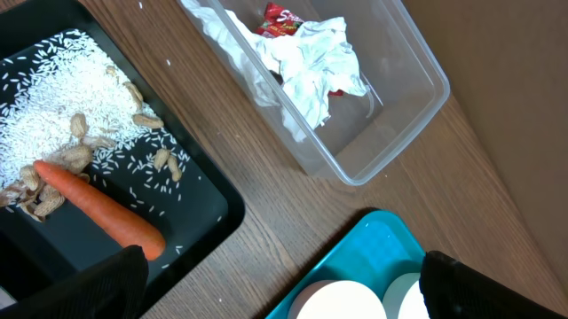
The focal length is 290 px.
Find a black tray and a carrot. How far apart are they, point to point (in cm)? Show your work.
Black tray: at (50, 249), depth ~ 26.3 cm
Carrot: at (130, 230), depth ~ 26.4 cm
Offset across the image ~ 7.7 cm
Depth offset = 26.4 - 26.3 = 0.1 cm
Total distance = sqrt(offset across the image**2 + depth offset**2) = sqrt(7.7**2 + 0.1**2) = 7.7 cm
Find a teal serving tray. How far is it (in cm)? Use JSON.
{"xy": [377, 253], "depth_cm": 39.3}
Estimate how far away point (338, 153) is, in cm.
38.6
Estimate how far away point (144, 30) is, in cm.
31.3
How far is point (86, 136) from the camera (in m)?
0.28
